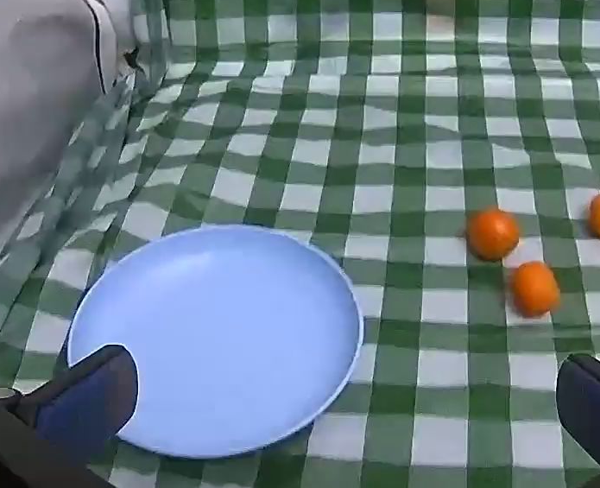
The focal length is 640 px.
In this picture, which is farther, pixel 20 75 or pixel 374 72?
pixel 374 72

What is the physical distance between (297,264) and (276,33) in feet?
1.197

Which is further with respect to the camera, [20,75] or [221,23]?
[221,23]

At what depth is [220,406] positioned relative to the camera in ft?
1.290

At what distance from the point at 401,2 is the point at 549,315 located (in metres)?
0.415

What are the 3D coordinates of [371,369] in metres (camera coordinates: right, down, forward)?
(0.045, 0.080, 0.408)

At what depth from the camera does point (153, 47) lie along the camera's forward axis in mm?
692

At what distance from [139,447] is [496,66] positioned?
521mm

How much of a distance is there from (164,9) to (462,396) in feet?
1.743

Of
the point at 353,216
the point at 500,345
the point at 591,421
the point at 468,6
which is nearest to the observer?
the point at 591,421

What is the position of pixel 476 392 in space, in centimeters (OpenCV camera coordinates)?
(10.8, 9.4, 38.6)

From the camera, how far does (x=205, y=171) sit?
1.840 ft

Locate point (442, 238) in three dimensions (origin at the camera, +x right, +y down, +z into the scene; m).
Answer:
(0.110, -0.004, 0.494)

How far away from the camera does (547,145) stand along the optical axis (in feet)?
1.846

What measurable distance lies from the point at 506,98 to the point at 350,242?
0.803 ft

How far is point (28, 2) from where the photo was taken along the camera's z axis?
0.559 meters

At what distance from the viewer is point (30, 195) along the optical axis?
0.558 metres

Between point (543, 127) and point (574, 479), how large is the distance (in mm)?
361

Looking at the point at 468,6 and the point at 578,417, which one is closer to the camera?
the point at 578,417

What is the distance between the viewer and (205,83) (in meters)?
0.695

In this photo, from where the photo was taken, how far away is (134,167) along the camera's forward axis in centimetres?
57.5

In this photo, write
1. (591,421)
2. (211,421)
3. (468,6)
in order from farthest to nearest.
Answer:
1. (468,6)
2. (211,421)
3. (591,421)

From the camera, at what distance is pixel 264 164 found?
1.879 ft
